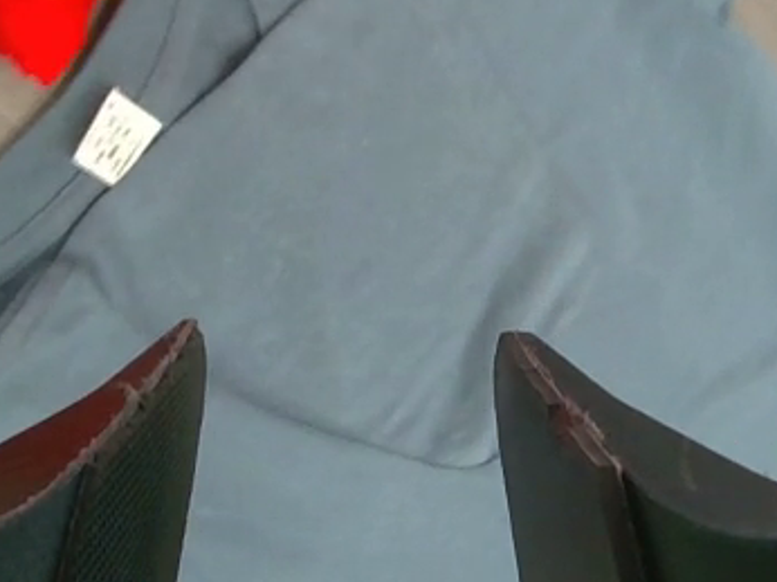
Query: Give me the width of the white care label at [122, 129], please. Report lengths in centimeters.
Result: Approximately 1.8 centimeters.
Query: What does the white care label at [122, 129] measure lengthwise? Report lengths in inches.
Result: Approximately 1.1 inches.
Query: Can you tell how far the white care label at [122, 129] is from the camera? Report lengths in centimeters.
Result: Approximately 29.0 centimeters.
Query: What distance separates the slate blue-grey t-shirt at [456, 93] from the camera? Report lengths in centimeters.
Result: Approximately 37.0 centimeters.
